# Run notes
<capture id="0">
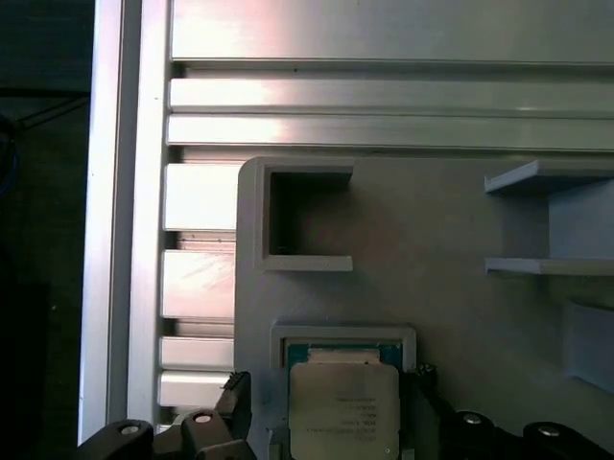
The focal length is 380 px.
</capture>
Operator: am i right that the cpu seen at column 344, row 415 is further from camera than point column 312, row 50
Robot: No
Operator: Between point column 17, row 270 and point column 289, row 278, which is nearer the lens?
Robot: Point column 289, row 278
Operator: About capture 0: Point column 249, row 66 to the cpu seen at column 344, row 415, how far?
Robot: ~6.2 inches
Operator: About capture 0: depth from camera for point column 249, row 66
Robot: ~7.0 inches
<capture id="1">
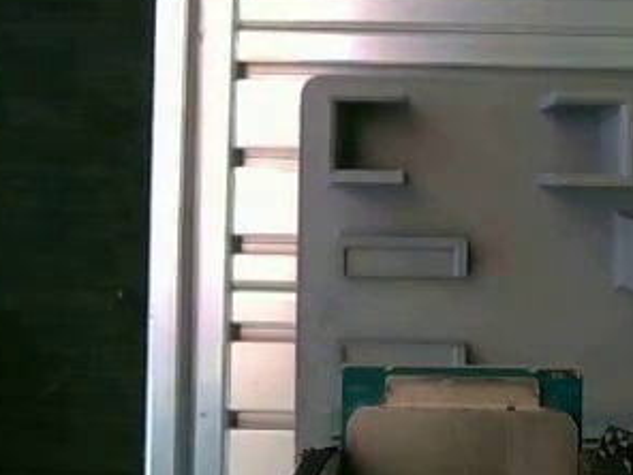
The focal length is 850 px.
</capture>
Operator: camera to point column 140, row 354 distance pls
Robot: ~50.5 inches
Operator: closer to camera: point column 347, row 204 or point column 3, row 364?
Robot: Point column 347, row 204
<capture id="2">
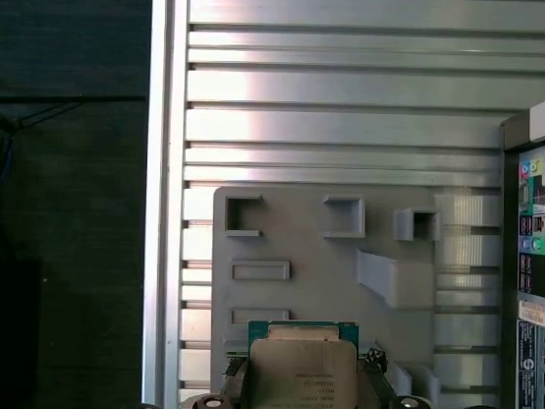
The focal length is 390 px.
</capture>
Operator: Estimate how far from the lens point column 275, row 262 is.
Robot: ~14.5 inches
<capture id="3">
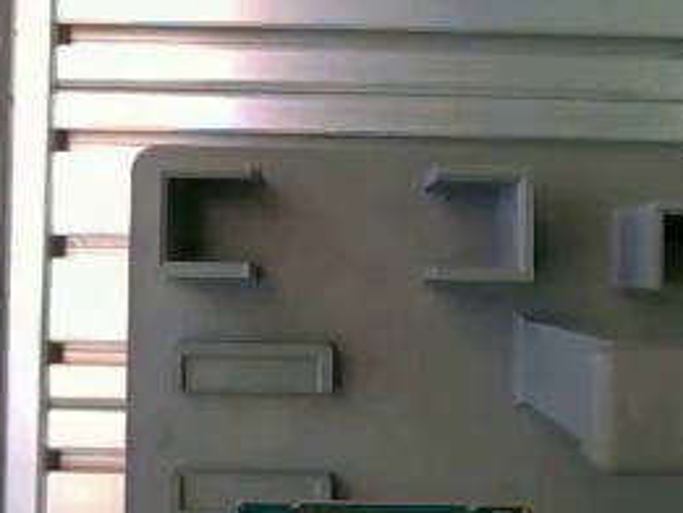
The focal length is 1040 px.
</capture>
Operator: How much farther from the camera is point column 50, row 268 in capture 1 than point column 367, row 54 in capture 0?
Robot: 44.0 inches
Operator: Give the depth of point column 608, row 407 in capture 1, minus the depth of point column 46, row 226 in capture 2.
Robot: -34.3 inches
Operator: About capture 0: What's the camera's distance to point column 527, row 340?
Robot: ~6.3 inches
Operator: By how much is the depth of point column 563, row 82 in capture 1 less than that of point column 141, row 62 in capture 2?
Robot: 35.5 inches
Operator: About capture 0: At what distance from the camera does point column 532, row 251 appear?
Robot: ~6.3 inches
